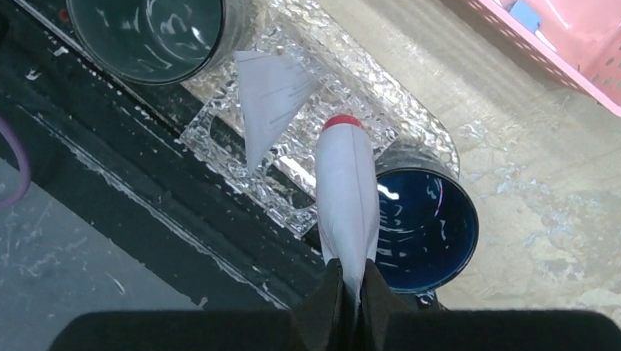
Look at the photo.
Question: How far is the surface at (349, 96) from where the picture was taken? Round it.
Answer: 10 inches, roughly.

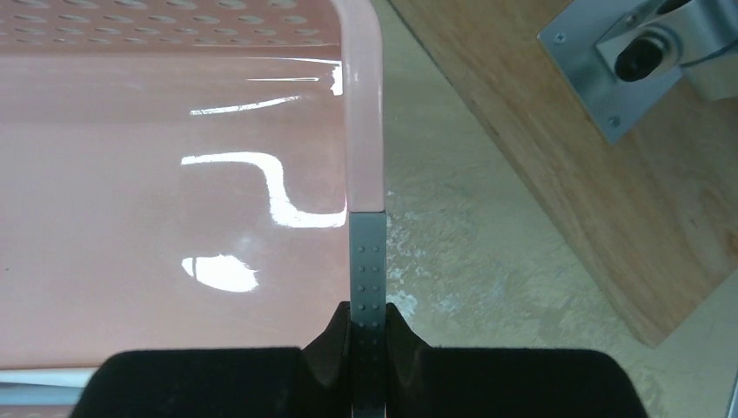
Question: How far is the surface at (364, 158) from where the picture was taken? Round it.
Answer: 4 inches, roughly.

